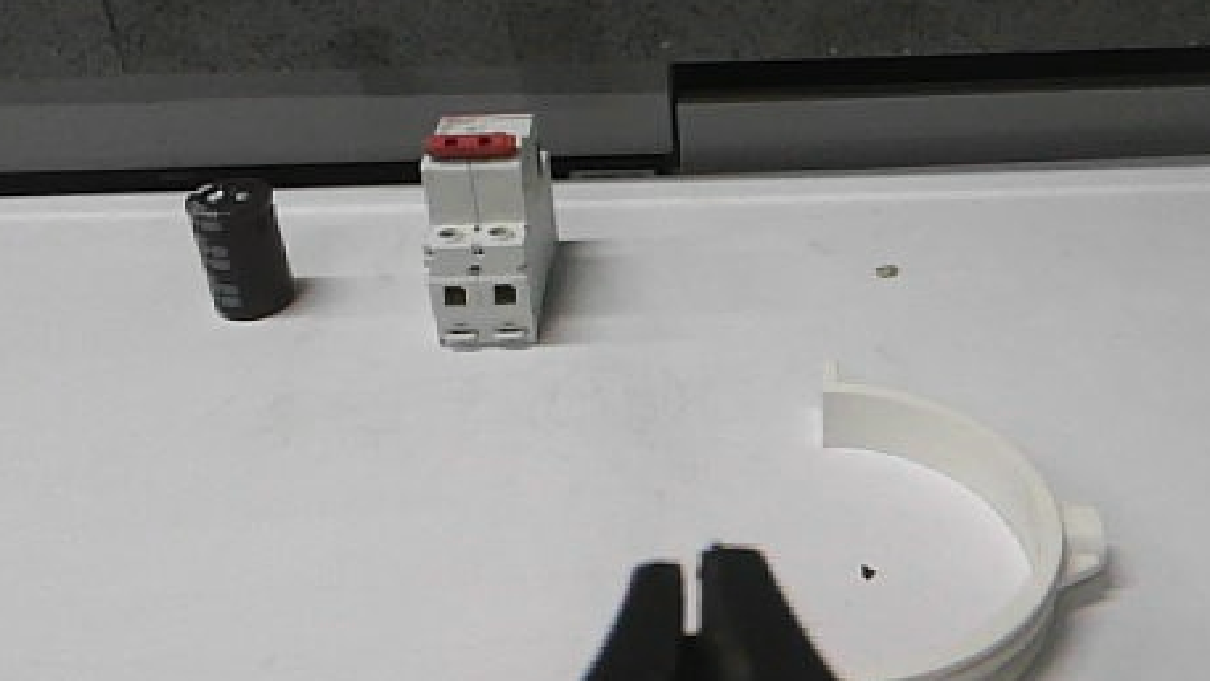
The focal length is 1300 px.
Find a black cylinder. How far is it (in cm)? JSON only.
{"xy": [234, 223], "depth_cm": 47.5}
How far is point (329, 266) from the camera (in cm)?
52.7
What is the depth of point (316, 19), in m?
0.536
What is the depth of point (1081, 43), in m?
0.531
